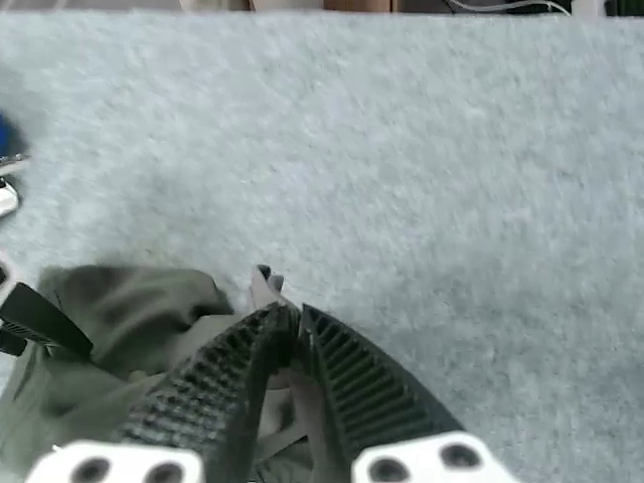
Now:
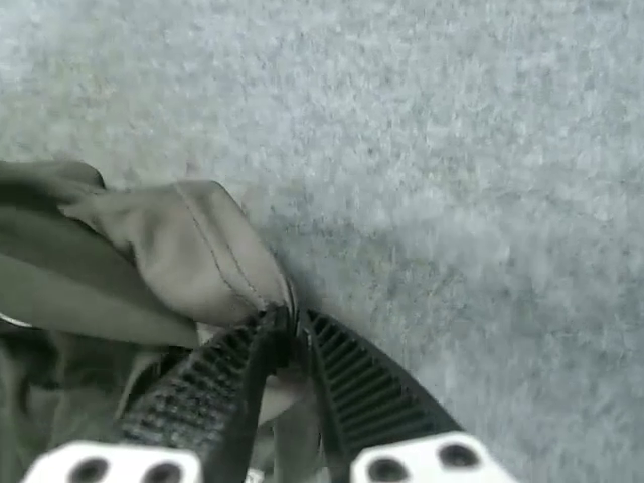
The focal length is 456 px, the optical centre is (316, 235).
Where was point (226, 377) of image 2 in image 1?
on the gripper
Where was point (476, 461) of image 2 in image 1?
on the gripper
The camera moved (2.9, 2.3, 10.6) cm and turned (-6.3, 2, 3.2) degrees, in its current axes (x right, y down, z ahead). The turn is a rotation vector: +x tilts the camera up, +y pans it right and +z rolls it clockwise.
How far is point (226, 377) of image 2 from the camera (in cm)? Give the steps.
Match in image 1: it moves with the camera, so can't triangulate
Estimated depth: about 9.6 cm
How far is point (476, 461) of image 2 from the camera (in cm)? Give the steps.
Match in image 1: it moves with the camera, so can't triangulate
Estimated depth: about 7.5 cm
